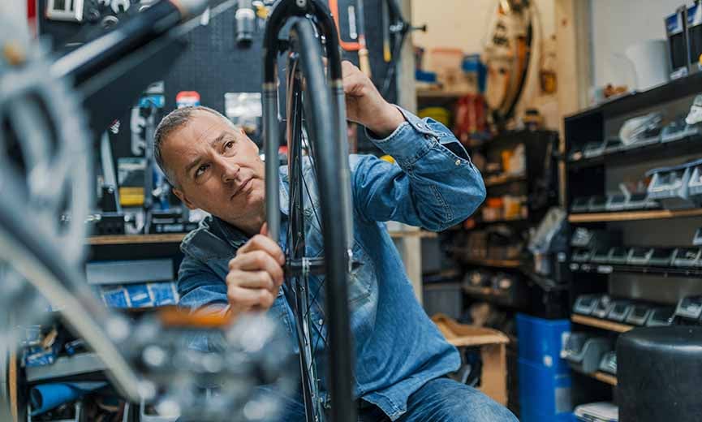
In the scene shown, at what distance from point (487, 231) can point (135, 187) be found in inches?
133

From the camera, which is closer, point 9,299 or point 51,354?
point 9,299

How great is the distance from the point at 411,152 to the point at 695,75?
1.94m

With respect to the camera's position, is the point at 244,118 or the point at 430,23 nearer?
the point at 244,118

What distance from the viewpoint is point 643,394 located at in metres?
1.90

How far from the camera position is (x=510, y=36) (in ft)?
17.7

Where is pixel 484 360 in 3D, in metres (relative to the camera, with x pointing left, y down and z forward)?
(-0.63, 0.71, 3.00)

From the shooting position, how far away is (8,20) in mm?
532

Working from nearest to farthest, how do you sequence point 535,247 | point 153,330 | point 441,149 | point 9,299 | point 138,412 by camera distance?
point 9,299
point 153,330
point 441,149
point 138,412
point 535,247

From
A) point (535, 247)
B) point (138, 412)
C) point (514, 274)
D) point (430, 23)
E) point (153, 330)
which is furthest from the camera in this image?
point (430, 23)

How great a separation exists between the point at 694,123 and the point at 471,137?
2663 mm

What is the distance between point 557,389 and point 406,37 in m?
2.03

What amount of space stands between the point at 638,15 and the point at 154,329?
3.50 meters

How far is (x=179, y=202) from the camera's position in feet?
8.54

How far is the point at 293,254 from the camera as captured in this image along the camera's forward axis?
3.97ft

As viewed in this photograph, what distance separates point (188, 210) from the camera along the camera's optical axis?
2.46m

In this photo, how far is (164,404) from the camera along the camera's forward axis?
2.15 ft

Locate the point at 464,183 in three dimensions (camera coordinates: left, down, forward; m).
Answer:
(-0.22, -0.05, 1.24)

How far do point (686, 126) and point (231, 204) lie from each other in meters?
2.11

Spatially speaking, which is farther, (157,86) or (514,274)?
(514,274)

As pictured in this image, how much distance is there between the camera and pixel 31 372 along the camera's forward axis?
2.37 meters

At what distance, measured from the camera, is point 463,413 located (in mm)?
1196

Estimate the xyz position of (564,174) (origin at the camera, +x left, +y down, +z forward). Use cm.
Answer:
(-131, -23, 388)
